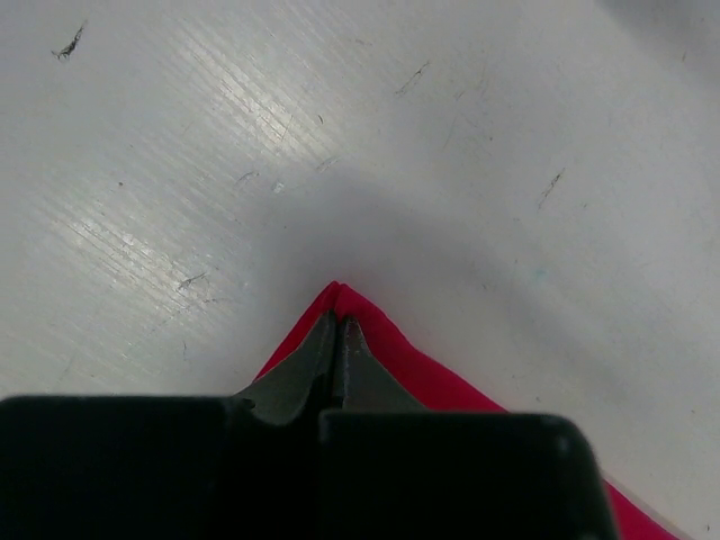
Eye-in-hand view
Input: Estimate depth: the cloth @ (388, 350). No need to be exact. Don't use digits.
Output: seventeen centimetres
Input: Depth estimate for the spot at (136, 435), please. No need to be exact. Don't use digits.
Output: three centimetres
